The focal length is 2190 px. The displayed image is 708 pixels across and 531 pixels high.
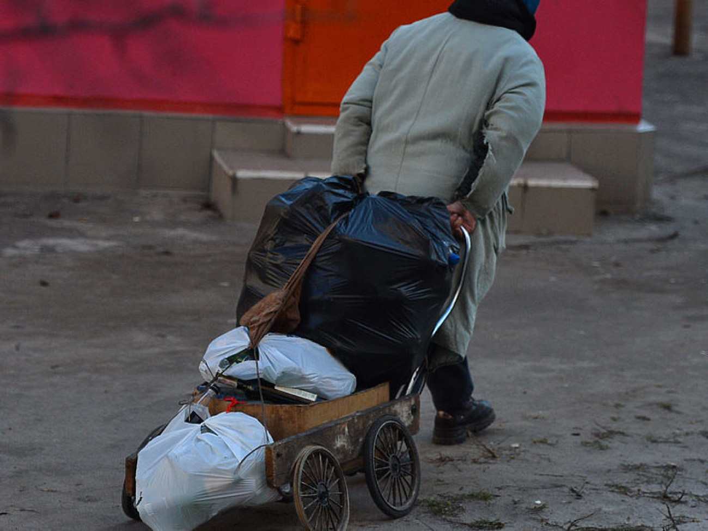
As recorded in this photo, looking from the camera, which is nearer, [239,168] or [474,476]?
[474,476]

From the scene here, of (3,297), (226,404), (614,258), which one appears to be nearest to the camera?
(226,404)

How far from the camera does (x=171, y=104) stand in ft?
61.5

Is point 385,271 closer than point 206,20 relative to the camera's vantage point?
Yes

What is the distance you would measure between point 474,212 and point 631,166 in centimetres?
1121

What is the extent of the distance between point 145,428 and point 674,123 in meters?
18.3

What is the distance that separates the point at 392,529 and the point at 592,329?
5.70 m

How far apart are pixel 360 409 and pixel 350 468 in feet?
0.72

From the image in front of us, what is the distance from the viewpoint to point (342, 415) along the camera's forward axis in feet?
23.5

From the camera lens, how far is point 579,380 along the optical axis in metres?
10.8

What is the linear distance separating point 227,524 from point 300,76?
11.7 metres

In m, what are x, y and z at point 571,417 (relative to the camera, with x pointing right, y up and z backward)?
(0.97, -0.68, -9.74)

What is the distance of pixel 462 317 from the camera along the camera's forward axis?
8.13m

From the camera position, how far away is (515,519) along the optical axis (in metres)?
7.39

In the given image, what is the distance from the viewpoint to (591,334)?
1248cm

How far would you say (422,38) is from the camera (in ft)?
27.3

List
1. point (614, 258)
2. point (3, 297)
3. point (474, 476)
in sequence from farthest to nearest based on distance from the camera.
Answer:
point (614, 258)
point (3, 297)
point (474, 476)

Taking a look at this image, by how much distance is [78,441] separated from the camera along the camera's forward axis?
8.67 m

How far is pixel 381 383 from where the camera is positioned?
7582 millimetres

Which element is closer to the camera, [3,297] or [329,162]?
[3,297]

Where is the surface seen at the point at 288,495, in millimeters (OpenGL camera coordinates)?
(-196, -688, -6547)

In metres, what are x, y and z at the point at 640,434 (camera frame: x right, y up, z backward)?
(1.22, -0.72, -9.29)

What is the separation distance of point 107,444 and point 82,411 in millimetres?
755
